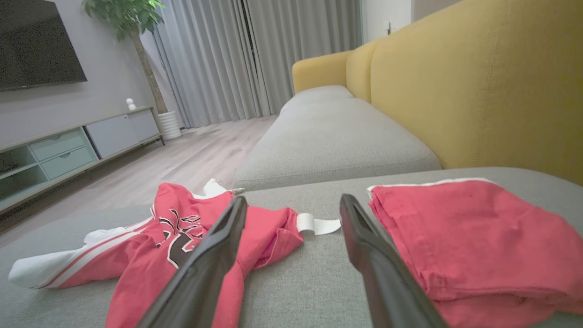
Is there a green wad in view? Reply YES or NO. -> NO
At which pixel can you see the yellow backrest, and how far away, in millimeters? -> column 482, row 81, 468 millimeters
